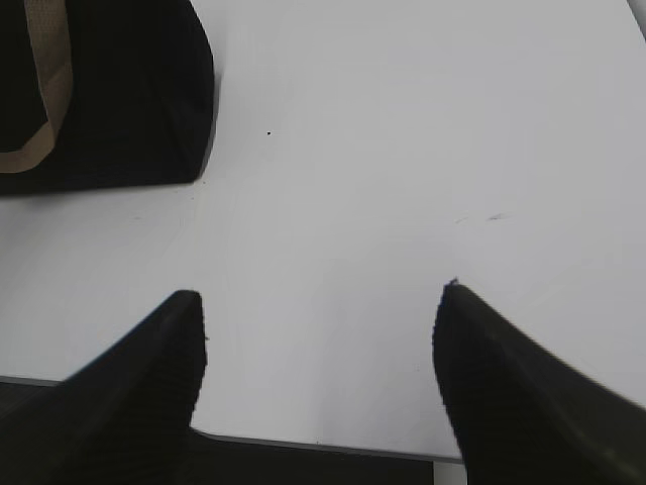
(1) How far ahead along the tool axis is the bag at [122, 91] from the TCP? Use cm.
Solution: Approx. 29.1 cm.
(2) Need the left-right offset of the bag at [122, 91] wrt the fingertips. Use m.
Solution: 0.145 m left.
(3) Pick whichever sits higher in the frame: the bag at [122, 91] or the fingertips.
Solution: The bag at [122, 91].
